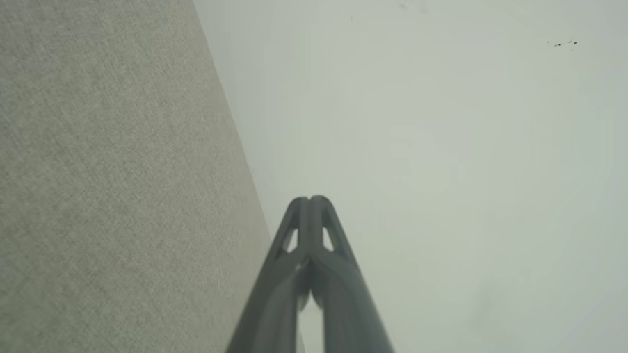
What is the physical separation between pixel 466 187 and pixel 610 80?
0.304 meters

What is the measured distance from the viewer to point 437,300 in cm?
90.1

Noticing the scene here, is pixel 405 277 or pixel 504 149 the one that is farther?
pixel 405 277

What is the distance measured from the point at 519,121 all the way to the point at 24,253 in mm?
696

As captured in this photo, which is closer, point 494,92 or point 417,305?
point 494,92

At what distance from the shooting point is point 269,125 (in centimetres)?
63.9

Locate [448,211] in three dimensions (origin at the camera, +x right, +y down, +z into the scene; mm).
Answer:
(289, 74, 734)

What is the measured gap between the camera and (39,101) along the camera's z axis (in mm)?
162

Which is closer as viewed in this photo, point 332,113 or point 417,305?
point 332,113

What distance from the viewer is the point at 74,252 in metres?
0.171

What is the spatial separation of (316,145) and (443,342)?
76.3cm

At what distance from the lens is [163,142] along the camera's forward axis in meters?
0.258

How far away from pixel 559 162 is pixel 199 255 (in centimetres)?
69.4

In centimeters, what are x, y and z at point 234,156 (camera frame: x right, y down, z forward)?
(-9.4, -2.5, 40.2)

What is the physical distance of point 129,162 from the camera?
0.218m

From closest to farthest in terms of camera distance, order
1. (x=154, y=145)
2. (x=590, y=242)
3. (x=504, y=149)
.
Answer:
(x=154, y=145) < (x=504, y=149) < (x=590, y=242)

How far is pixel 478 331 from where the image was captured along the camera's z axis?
38.30 inches

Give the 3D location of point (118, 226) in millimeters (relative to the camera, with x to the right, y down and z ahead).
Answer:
(-116, 30, 204)

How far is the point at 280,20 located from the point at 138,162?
1.293ft

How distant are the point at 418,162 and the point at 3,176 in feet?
2.053

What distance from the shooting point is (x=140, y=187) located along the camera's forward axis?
0.742ft

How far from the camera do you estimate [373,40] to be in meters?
0.548

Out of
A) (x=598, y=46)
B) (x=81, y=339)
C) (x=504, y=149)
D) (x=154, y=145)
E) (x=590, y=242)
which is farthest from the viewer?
(x=590, y=242)
